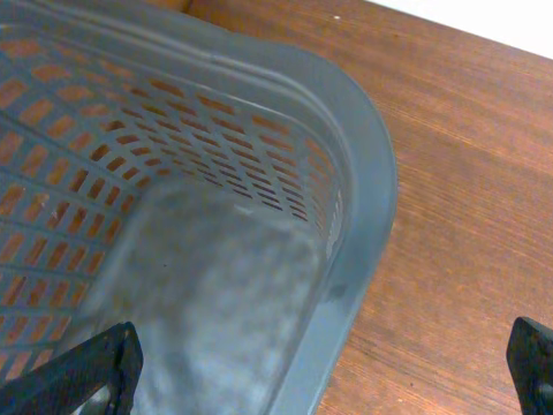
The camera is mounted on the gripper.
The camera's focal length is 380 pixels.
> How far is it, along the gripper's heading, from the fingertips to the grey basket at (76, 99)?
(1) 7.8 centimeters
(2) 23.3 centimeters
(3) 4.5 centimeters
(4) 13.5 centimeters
(2)
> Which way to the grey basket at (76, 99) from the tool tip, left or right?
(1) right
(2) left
(2)
